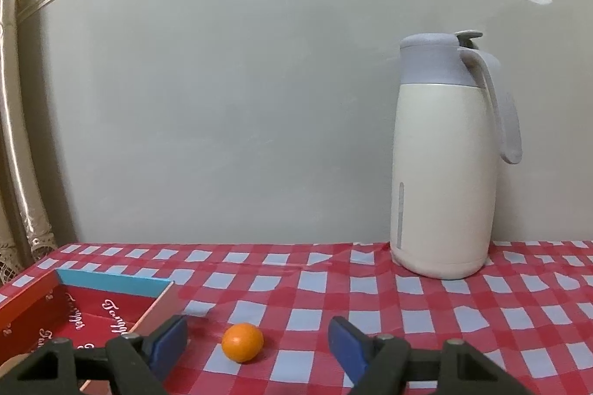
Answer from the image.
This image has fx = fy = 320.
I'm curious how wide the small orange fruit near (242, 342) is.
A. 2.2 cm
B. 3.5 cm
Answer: B
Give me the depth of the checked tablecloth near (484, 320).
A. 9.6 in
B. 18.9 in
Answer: A
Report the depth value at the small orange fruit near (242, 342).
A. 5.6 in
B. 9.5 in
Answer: B
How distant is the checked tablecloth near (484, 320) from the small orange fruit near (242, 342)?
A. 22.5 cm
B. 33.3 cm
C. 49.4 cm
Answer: A
